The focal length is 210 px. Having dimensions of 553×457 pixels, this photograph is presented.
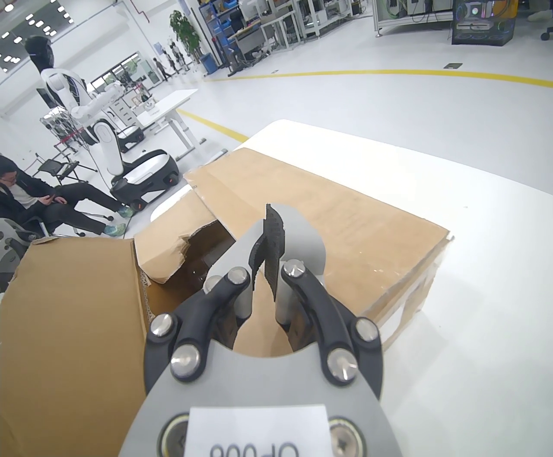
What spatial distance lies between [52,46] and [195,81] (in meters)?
3.331

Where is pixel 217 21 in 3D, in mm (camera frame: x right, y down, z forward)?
(-1169, -4629, 4510)

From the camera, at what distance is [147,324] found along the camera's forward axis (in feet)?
0.673

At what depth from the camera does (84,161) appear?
3900mm

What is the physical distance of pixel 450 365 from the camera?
20.2cm

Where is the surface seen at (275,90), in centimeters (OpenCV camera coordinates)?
(10.3, -182.5, 282.8)

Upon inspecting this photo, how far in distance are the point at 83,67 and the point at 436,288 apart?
770.2 cm

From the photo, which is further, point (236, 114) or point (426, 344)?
point (236, 114)

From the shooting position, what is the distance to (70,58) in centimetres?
456.5

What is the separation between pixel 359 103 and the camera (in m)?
1.778

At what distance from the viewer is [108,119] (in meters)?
1.793

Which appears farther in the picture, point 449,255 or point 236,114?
point 236,114

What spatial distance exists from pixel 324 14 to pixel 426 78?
3584 mm

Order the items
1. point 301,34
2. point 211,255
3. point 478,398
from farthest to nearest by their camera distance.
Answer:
point 301,34, point 211,255, point 478,398

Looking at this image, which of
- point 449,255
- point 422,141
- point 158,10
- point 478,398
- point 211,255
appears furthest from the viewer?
point 158,10

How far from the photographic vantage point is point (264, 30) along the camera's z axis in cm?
425.2

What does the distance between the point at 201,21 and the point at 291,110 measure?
470.4 cm

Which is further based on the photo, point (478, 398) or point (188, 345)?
point (478, 398)

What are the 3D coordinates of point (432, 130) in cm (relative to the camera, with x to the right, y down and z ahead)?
(104.5, -58.7, 124.7)

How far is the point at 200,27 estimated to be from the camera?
4.756 metres

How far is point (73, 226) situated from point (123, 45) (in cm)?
619.6

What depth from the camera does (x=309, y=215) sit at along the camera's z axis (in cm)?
19.1

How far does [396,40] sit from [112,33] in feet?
21.896
